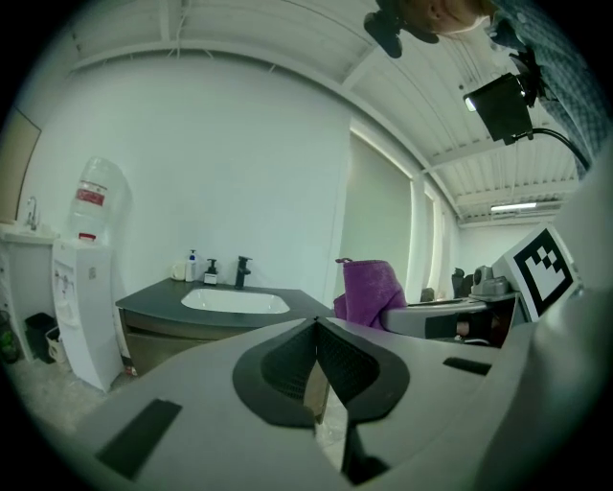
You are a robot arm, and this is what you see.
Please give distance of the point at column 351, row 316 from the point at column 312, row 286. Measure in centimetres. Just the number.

100

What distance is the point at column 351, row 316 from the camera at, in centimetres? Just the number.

15

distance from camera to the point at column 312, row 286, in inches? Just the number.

44

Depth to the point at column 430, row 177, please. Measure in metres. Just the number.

2.24

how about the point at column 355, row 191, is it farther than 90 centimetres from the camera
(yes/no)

yes

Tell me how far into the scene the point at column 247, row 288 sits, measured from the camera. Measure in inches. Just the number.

33

